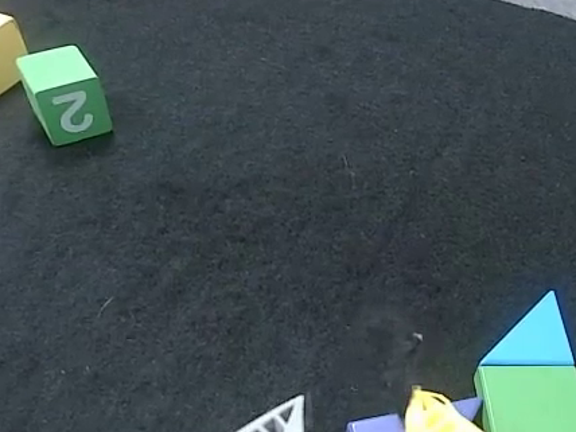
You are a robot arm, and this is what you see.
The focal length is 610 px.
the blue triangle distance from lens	22 cm
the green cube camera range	26 cm
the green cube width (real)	3 cm
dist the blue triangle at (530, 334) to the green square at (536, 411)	3 cm
